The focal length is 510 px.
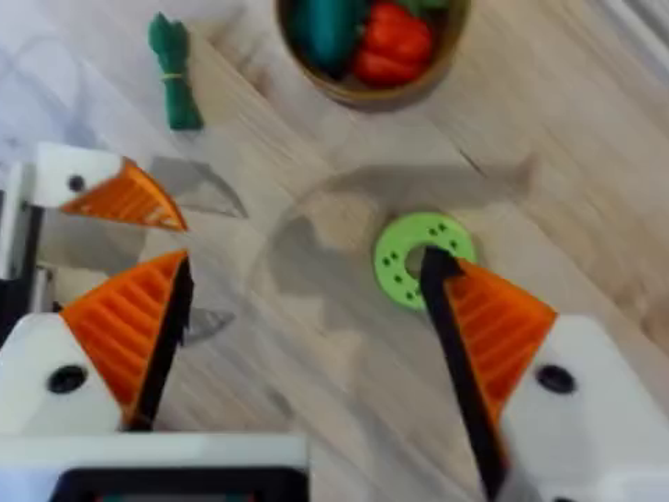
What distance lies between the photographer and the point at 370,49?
0.397 meters

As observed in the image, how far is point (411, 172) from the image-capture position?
46.8cm

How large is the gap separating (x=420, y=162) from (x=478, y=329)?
33.3 cm

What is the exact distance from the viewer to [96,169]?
300mm

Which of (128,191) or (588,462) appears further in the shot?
(128,191)

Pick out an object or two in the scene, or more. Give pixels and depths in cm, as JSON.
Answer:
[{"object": "vegetable", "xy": [173, 56], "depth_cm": 43.6}]

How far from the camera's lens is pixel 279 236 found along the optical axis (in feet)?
1.566

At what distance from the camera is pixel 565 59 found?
45.3 centimetres

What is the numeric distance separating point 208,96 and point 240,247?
0.143m

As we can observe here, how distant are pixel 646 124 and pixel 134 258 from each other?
47.8 centimetres

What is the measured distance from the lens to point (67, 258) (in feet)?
1.589

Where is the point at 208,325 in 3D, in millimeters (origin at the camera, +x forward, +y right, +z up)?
(490, -123, -73)

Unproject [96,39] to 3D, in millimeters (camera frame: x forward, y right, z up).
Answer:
(456, -221, 197)

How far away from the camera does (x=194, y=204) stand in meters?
0.475

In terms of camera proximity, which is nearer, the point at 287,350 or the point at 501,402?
the point at 501,402

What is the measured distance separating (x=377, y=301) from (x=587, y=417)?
1.207 feet

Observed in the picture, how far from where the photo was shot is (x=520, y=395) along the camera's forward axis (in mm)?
122

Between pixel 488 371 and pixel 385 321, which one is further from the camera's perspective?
pixel 385 321
